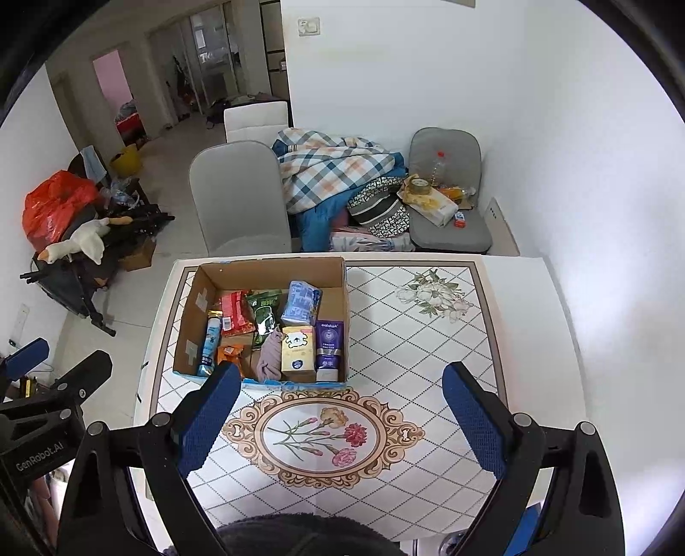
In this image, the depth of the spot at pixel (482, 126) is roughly 37.2 in.
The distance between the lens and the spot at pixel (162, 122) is 121.1 in.
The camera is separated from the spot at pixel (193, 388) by 19.3 in.
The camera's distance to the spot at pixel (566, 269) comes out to 23.2 in.
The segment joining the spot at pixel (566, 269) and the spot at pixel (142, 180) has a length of 148.8 in.
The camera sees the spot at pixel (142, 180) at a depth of 91.4 in.
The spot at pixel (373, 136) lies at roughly 43.0 in from the camera.
